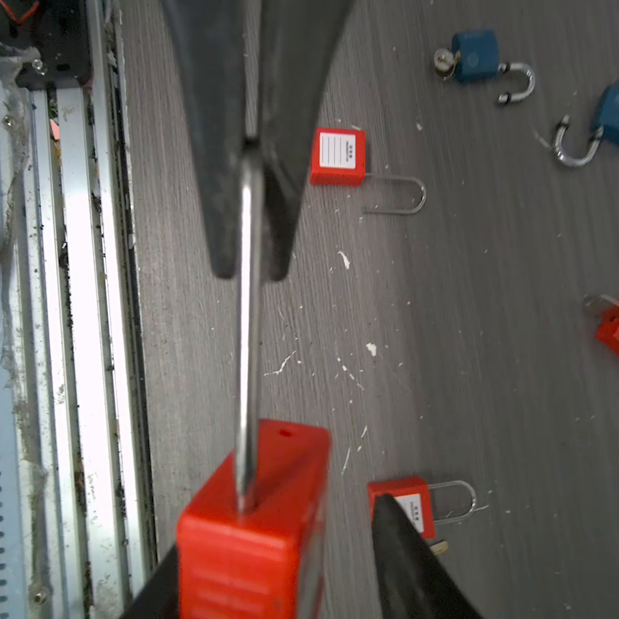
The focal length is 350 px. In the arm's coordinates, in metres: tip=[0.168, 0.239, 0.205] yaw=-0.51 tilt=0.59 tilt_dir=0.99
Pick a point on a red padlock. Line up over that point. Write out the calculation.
Red padlock: pixel (256, 535)
Going straight down, the gripper lands at: (288, 407)
Gap right in the picture ≈ -0.009 m
Gap up in the picture ≈ 0.012 m, ignoring height (the point only appears below the landing spot because of the viewpoint)
Picture right, in the arm's axes = (cos(yaw), sin(yaw)) = (cos(-0.51), sin(-0.51)) = (0.873, -0.488)
Picture up, in the arm's axes = (-sin(yaw), cos(yaw)) = (0.488, 0.873)
Move = gap right × picture right + gap up × picture up = -0.009 × (0.873, -0.488) + 0.012 × (0.488, 0.873) = (-0.002, 0.015) m
New position = tip + move = (0.168, 0.239) + (-0.002, 0.015) = (0.166, 0.254) m
Length of the move = √((-0.002)² + 0.015²) = 0.015 m
Lined up before the move (within 0.02 m)? 0.015 < 0.02, so yes
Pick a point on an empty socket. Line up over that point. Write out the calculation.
Empty socket: pixel (286, 431)
Going straight down, the gripper lands at: (288, 407)
Gap right in the picture ≈ -0.004 m
Gap up in the picture ≈ 0.022 m, ignoring height (the point only appears below the landing spot because of the viewpoint)
Picture right, in the arm's axes = (cos(yaw), sin(yaw)) = (cos(-0.51), sin(-0.51)) = (0.873, -0.488)
Picture up, in the arm's axes = (-sin(yaw), cos(yaw)) = (0.488, 0.873)
Move = gap right × picture right + gap up × picture up = -0.004 × (0.873, -0.488) + 0.022 × (0.488, 0.873) = (0.007, 0.021) m
New position = tip + move = (0.168, 0.239) + (0.007, 0.021) = (0.175, 0.260) m
Length of the move = √(0.007² + 0.021²) = 0.022 m
Lined up before the move (within 0.02 m)? 0.022 ≥ 0.02, so no
